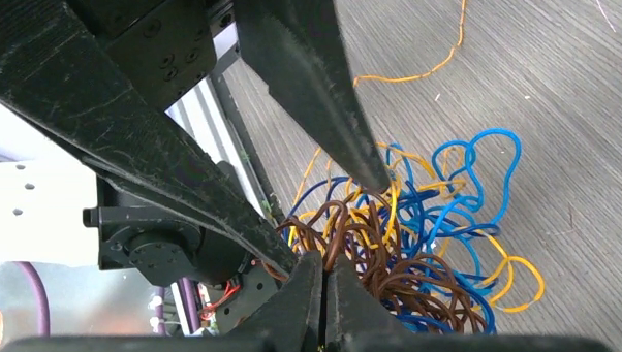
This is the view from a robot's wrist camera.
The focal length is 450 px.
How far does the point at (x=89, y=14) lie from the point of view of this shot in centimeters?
10.0
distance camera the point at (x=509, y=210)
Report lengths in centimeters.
30.0
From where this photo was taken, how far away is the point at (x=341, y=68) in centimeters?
13.4
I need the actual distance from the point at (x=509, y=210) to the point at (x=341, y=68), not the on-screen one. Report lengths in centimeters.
21.7
